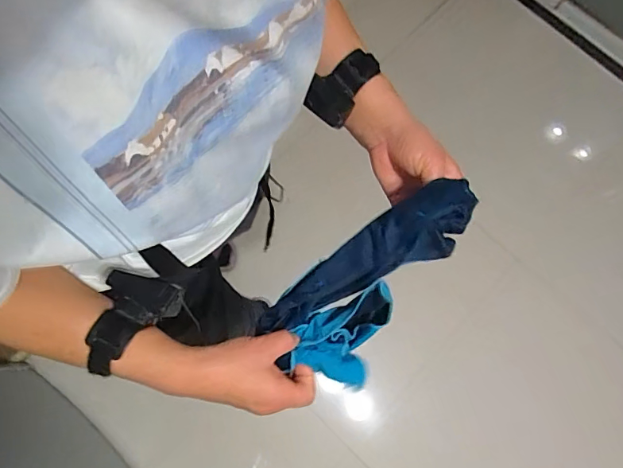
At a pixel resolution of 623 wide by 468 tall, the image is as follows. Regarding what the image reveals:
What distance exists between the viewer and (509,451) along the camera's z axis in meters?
1.54

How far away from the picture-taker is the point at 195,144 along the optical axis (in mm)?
304

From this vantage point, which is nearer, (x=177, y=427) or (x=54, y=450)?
(x=54, y=450)

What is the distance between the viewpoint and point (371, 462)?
1660 millimetres

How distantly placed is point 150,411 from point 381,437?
0.84 m

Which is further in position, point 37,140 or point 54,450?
point 54,450

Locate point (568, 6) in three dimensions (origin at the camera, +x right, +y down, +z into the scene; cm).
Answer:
(99.0, -87.8, 181.1)

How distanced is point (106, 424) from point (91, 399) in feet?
0.30

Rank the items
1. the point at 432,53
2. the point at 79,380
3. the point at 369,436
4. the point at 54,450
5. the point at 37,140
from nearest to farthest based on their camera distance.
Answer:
the point at 37,140 → the point at 54,450 → the point at 79,380 → the point at 369,436 → the point at 432,53

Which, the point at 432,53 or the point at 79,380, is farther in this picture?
the point at 432,53

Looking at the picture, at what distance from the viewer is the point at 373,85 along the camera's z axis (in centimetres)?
49.3

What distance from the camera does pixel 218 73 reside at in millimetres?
292

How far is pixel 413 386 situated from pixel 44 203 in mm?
1686

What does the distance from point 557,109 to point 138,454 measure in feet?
6.71

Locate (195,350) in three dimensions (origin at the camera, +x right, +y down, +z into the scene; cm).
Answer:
(-10.7, 10.7, 40.9)

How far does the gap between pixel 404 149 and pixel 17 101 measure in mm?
362

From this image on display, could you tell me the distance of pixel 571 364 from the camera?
1.54 meters

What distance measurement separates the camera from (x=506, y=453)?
154.3 cm

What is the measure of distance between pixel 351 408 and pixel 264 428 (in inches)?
14.81

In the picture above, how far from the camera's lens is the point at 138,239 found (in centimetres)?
31.5

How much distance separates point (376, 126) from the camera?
494 mm

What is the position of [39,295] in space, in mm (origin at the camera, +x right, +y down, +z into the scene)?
(-249, 56, 396)

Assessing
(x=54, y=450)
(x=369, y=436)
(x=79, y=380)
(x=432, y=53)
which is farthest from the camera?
(x=432, y=53)
